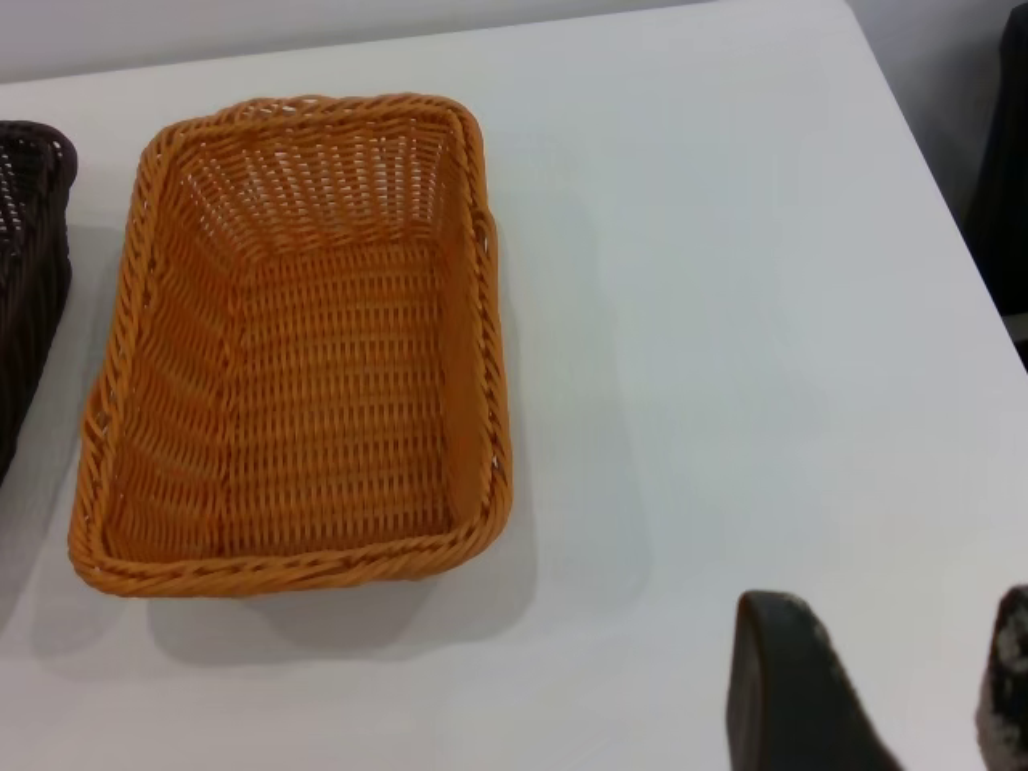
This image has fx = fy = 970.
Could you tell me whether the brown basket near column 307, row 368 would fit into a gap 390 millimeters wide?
yes
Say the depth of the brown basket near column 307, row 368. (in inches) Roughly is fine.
roughly 22 inches
